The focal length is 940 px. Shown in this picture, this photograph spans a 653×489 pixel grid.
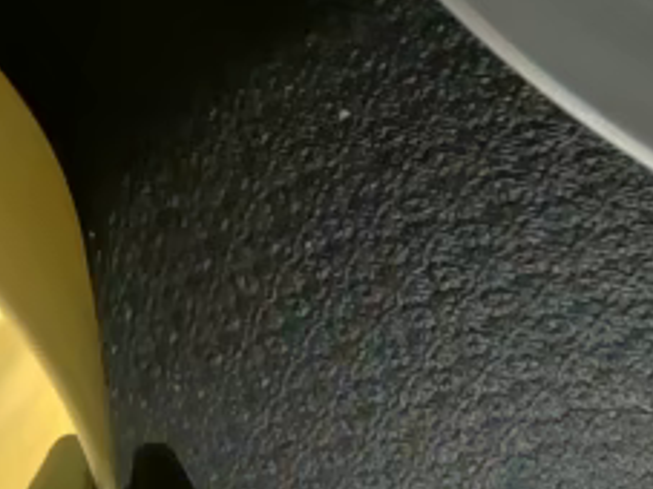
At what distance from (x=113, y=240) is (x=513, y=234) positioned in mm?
48

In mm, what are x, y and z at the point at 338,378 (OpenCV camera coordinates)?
(1, 17, 125)

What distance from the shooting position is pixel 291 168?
111mm

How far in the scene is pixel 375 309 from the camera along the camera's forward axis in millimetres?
119

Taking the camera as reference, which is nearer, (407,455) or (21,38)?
(21,38)

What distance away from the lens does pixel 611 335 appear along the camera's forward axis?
0.116m

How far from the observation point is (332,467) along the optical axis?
0.435ft

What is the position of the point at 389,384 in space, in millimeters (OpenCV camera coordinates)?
(7, 17, 124)

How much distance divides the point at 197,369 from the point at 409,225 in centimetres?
3.6

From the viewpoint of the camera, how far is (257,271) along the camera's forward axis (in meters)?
0.119

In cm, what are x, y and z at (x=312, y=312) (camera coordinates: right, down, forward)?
(-0.2, 0.8, 12.1)

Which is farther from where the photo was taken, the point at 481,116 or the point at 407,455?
the point at 407,455

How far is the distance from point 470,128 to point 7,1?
5.5 cm

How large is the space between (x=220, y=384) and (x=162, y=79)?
0.143ft

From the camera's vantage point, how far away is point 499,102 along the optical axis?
4.11 inches

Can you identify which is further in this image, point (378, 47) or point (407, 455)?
point (407, 455)

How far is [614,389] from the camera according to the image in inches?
4.71

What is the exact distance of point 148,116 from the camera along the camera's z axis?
110mm

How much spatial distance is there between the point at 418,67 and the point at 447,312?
3.1 cm

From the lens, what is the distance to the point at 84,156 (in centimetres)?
11.4
